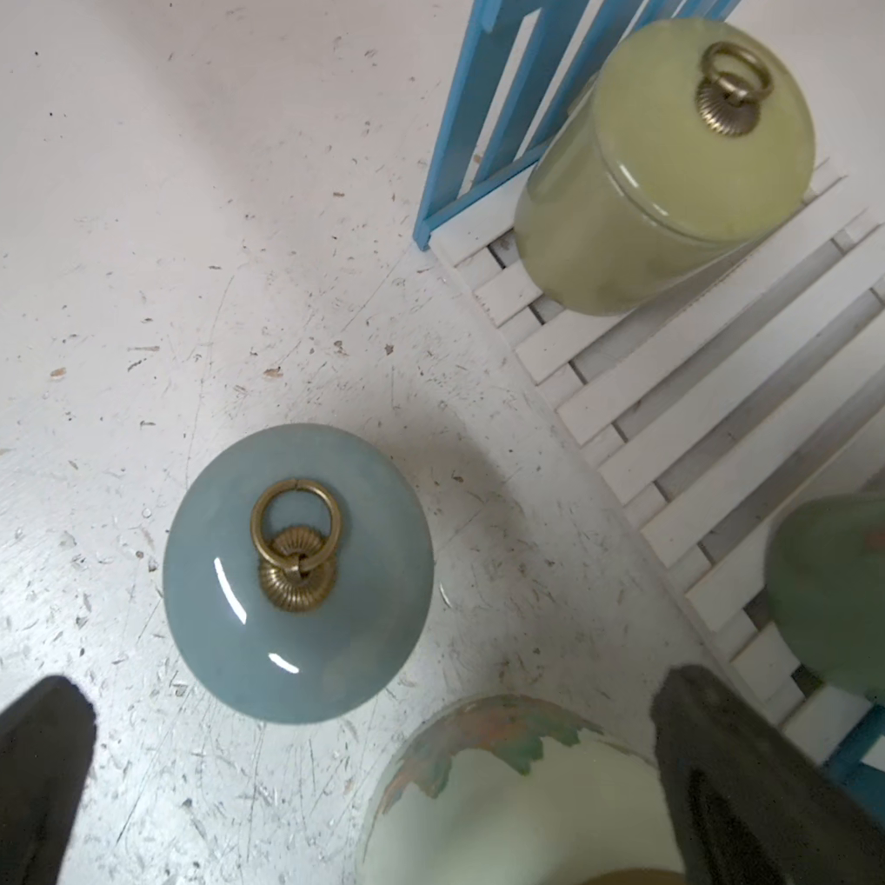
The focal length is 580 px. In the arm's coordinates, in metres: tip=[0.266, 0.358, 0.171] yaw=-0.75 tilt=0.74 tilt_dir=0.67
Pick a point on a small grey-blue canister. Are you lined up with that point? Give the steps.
Small grey-blue canister: pixel (298, 582)
Where the gripper would land if lowered vertically: (333, 642)
Gap right in the image ≈ -0.010 m
Gap up in the image ≈ 0.015 m
Image right, in the arm's axes = (cos(yaw), sin(yaw)) = (cos(-0.75), sin(-0.75)) = (0.732, -0.682)
Image up, in the arm's axes = (-sin(yaw), cos(yaw)) = (0.682, 0.732)
Move = gap right * image right + gap up * image up = -0.010 * (0.732, -0.682) + 0.015 * (0.682, 0.732) = (0.003, 0.018) m
Target = tip + move = (0.266, 0.358) + (0.003, 0.018) = (0.269, 0.376) m
Length of the move = sqrt(0.003^2 + 0.018^2) = 0.018 m
Lined up (within 0.02 m)? 0.018 < 0.02, so yes
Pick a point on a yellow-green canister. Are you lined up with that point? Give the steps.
Yellow-green canister: pixel (663, 165)
Where the gripper would land if lowered vertically: (333, 642)
Gap right in the image ≈ 0.102 m
Gap up in the image ≈ 0.136 m
Image right, in the arm's axes = (cos(yaw), sin(yaw)) = (cos(-0.75), sin(-0.75)) = (0.732, -0.682)
Image up, in the arm's axes = (-sin(yaw), cos(yaw)) = (0.682, 0.732)
Move = gap right * image right + gap up * image up = 0.102 * (0.732, -0.682) + 0.136 * (0.682, 0.732) = (0.167, 0.030) m
Target = tip + move = (0.266, 0.358) + (0.167, 0.030) = (0.433, 0.388) m
Length of the move = sqrt(0.167^2 + 0.030^2) = 0.170 m
Lined up (within 0.02 m)? 0.170 >= 0.02, so no
